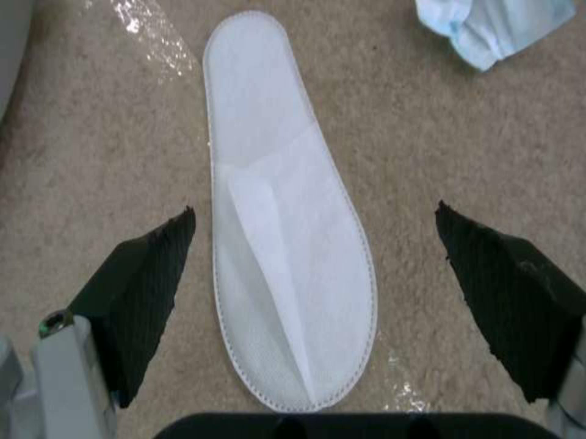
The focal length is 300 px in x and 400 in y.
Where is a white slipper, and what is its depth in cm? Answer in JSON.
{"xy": [296, 284], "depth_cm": 19.5}
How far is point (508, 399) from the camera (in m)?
0.18
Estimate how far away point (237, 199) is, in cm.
21.1
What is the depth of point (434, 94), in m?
0.26
